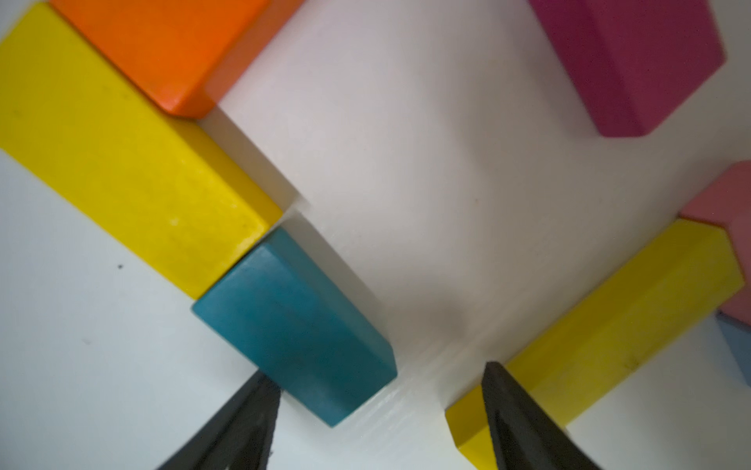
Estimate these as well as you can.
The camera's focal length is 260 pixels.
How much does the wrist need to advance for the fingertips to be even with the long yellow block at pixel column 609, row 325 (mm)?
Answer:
11 millimetres
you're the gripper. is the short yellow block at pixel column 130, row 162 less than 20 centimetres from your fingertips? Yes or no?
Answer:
yes
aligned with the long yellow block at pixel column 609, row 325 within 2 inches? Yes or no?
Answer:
no
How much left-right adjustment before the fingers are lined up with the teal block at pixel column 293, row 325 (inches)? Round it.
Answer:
left 1 inch
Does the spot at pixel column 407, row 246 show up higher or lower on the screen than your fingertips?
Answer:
higher
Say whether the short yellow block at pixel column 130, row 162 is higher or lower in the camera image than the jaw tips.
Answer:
higher
